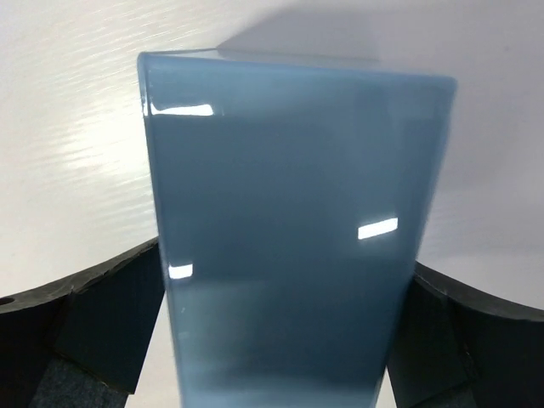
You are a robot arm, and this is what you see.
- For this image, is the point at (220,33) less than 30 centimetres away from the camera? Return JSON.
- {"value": true}
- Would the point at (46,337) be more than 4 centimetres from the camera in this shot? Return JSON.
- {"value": true}
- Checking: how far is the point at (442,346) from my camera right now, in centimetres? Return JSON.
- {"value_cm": 7.8}
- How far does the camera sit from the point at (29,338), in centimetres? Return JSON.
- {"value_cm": 6.6}
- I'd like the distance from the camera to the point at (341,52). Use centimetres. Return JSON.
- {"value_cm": 13.6}
